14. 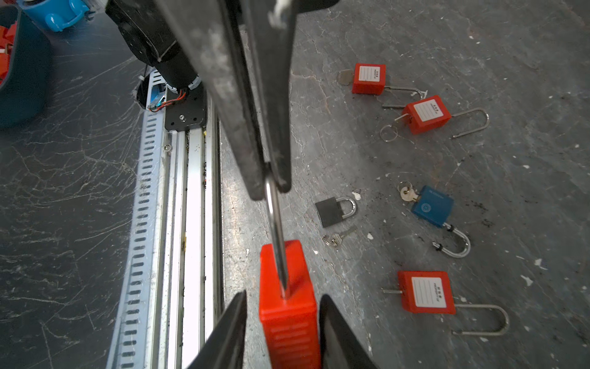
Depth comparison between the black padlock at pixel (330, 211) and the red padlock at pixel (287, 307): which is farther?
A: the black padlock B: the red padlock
A
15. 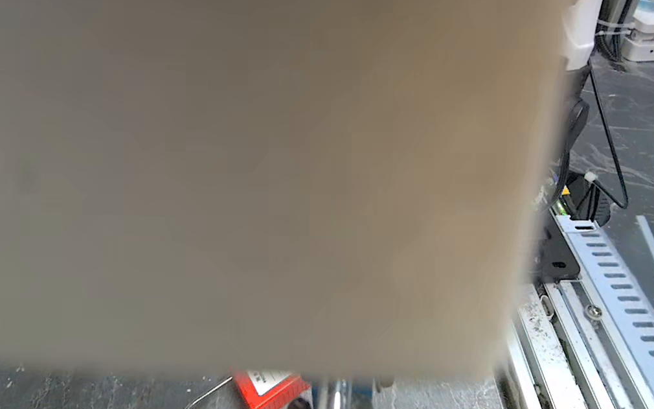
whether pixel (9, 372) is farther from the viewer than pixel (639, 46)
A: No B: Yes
A
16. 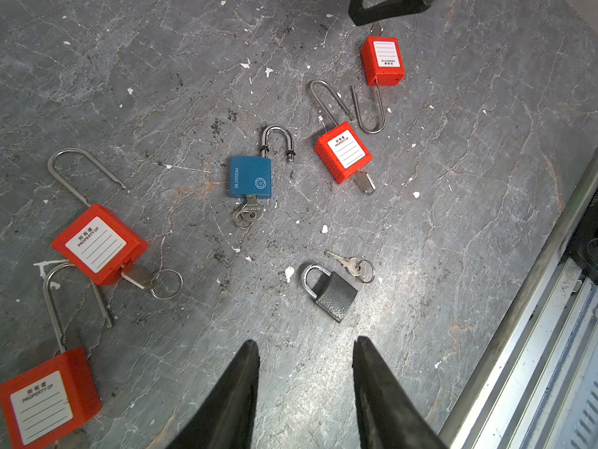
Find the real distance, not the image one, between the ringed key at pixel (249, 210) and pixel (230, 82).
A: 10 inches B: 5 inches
B
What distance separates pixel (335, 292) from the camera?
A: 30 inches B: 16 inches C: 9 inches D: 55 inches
C
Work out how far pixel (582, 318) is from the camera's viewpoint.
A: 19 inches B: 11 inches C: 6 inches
B
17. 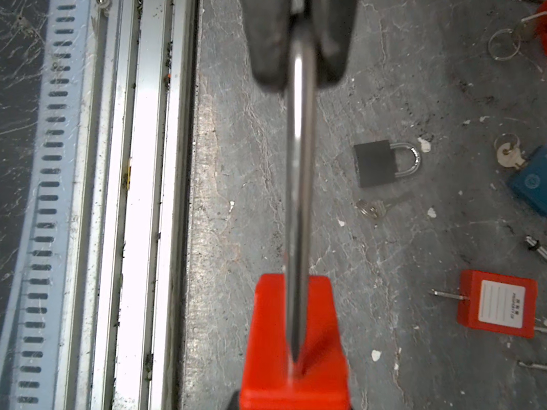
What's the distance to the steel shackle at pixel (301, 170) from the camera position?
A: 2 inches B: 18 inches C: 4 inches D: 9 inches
A
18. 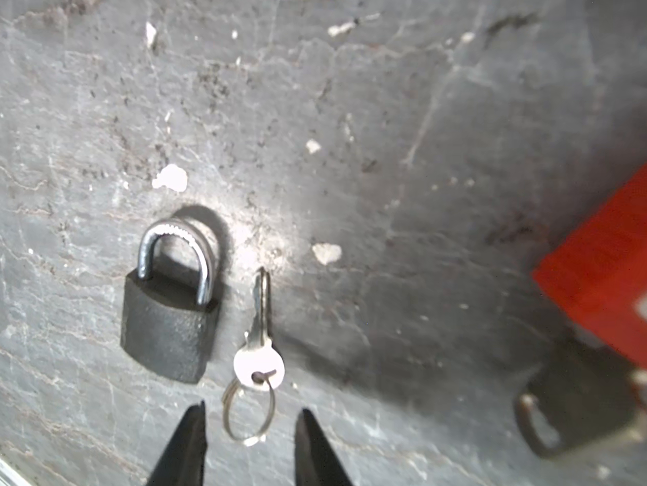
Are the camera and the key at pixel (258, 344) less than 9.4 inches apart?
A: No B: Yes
B
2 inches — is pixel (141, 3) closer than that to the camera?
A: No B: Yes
A
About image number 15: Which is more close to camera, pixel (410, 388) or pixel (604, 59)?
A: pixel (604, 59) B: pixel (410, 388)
B
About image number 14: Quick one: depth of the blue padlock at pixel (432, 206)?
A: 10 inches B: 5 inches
A
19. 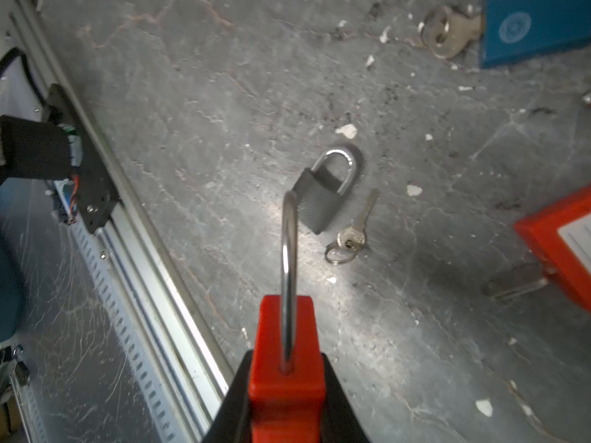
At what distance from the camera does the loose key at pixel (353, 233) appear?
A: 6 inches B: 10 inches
A
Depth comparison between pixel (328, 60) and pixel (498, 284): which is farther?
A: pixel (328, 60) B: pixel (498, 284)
A
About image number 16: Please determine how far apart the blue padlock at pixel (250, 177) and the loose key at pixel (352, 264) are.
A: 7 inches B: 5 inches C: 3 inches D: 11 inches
B
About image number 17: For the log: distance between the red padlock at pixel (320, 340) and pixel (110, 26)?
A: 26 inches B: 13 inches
B
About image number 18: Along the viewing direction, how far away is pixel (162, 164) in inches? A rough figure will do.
4 inches.
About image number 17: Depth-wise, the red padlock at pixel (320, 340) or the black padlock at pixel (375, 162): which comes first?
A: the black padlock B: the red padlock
B
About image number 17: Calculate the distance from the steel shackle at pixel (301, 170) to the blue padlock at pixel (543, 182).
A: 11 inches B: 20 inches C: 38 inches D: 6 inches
A
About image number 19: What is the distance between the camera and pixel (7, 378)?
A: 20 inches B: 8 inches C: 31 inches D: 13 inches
A
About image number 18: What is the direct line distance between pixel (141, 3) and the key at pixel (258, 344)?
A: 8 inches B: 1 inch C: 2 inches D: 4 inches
D
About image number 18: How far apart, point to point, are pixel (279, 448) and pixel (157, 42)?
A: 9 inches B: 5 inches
B
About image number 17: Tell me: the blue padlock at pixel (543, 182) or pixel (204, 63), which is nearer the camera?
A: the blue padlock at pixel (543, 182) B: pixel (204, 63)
A
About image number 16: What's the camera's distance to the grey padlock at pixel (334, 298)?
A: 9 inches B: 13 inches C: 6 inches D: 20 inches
A
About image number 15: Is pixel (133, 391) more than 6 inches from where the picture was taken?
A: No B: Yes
B
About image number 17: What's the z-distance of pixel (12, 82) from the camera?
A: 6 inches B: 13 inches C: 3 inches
B
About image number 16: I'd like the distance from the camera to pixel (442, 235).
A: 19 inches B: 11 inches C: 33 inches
B
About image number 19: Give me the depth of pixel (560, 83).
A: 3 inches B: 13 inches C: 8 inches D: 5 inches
D
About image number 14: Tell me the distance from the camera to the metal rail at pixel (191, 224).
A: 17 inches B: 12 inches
B
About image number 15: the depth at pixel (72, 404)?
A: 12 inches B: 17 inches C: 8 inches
A
